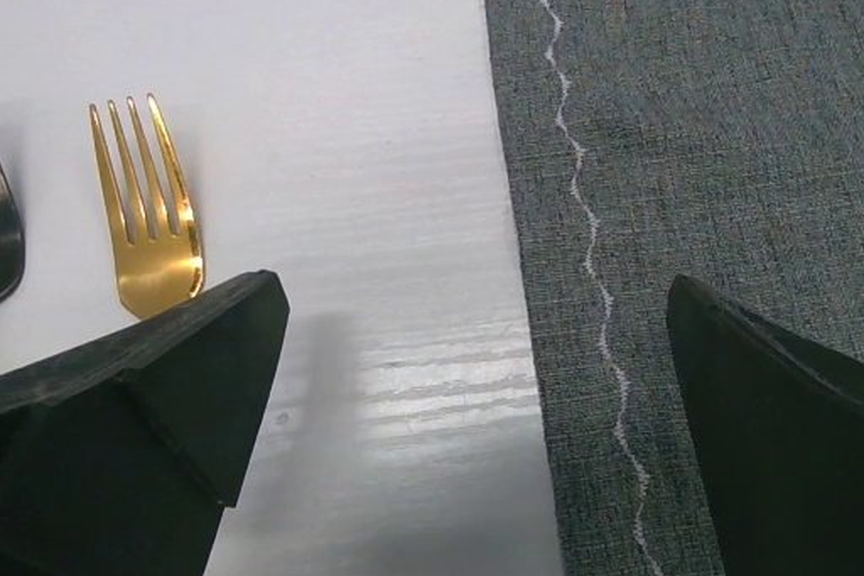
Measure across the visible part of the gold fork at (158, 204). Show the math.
True size ≈ 2.3 cm
Endpoints: (106, 213), (190, 199)
Size in pixels = sqrt((190 - 106)^2 + (213 - 199)^2) = 85 px
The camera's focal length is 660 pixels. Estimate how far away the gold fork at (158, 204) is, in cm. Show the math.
Distance = focal length * true size / size in pixels = 660 * 2.3 / 85 = 17.9 cm
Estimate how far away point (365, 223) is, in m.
0.186
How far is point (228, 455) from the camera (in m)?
0.122
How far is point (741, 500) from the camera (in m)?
0.106
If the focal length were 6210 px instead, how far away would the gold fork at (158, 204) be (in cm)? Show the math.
Distance = focal length * true size / size in pixels = 6210 * 2.3 / 85 = 168.0 cm
